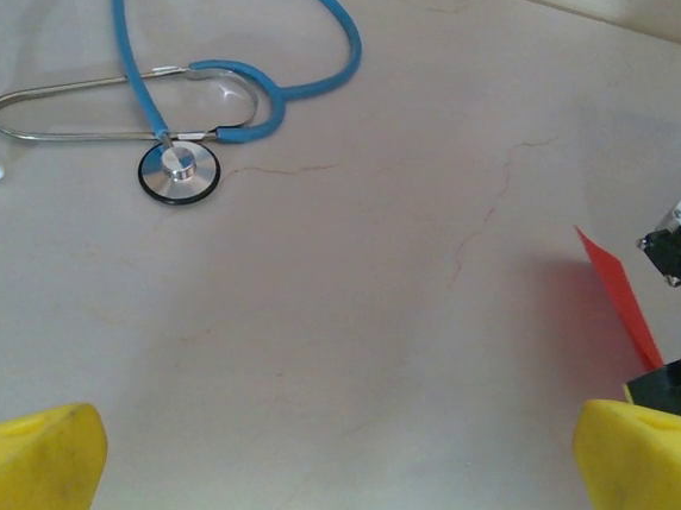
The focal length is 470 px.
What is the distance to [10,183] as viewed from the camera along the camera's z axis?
0.239 metres

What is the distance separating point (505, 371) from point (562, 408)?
4.2 centimetres

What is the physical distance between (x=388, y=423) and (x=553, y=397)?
4.48 inches

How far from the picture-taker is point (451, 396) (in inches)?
10.53

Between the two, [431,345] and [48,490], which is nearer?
[48,490]

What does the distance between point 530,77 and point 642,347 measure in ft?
0.899

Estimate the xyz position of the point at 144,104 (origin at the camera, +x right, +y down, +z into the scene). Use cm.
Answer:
(-11.7, -9.0, 27.4)

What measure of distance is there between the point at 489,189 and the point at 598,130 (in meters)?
0.178

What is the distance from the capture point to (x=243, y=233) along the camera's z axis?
272 millimetres

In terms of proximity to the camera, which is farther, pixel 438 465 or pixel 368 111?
pixel 368 111

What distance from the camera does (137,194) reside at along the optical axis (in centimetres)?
26.1

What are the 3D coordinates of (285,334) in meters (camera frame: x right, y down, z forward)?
(-0.030, 0.043, 0.252)

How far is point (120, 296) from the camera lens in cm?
23.2

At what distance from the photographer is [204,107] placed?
304mm

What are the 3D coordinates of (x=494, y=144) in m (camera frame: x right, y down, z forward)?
(0.128, -0.092, 0.390)

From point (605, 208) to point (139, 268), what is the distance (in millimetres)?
369

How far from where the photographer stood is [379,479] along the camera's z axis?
232 mm

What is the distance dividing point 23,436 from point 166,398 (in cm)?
14.9

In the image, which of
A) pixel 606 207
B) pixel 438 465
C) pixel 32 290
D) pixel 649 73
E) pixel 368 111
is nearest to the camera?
pixel 32 290

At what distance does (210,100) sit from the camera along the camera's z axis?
309 mm

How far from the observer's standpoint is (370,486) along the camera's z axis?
230mm

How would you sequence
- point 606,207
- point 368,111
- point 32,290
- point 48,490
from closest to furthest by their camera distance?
point 48,490, point 32,290, point 368,111, point 606,207

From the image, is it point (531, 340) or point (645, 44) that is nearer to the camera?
point (531, 340)
